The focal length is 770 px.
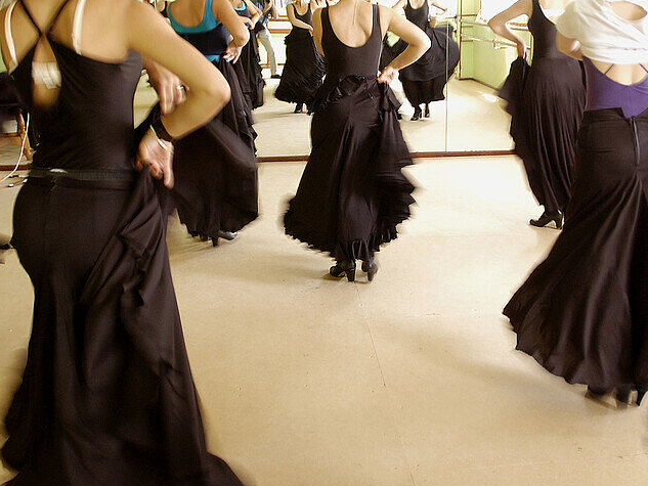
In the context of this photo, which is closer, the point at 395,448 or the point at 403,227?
the point at 395,448

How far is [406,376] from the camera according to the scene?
309cm

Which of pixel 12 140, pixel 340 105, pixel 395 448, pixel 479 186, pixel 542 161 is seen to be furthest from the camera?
pixel 12 140

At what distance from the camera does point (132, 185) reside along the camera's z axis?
6.18 feet

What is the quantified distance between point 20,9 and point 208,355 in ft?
6.19

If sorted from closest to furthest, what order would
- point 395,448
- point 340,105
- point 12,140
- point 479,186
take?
point 395,448 < point 340,105 < point 479,186 < point 12,140

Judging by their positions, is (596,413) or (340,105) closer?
(596,413)

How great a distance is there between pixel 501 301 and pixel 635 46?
63.1 inches

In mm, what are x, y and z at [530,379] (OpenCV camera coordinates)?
(824, 541, 3025)

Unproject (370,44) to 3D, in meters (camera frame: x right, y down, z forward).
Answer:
(0.23, -1.01, 3.84)

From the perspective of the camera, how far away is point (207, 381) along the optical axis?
313 cm

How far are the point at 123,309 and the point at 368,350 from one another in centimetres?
163

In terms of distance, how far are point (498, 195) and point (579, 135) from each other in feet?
9.83

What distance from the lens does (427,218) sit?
5.24 m

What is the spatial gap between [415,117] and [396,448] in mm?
5751

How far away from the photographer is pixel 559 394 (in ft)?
9.50

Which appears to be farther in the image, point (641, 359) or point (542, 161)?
point (542, 161)

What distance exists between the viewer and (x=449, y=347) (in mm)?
3321

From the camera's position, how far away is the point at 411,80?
24.9 ft

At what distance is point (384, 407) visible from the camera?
113 inches

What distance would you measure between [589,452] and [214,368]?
151 centimetres

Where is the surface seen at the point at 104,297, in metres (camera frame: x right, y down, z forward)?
(-0.51, 0.12, 1.85)

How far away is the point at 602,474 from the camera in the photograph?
2405mm
